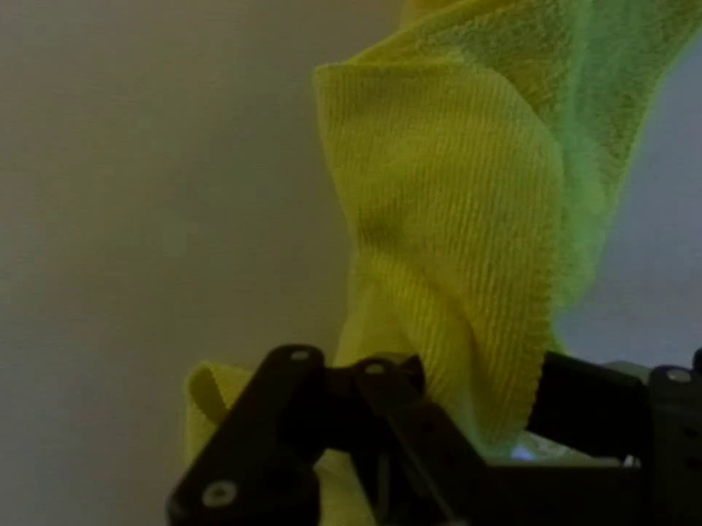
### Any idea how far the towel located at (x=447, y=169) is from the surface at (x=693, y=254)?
They're about 12.6 centimeters apart.

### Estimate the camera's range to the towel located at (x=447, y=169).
That's 14.2 centimeters.

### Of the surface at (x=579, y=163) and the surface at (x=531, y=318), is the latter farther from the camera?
nope

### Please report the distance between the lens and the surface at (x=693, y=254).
About 20.3 centimeters.

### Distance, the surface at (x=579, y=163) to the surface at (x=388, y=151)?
That's roughly 7.3 centimeters.

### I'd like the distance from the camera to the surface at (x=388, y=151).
It's 15.6 centimeters away.

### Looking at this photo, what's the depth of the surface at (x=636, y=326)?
Approximately 21.1 centimeters.

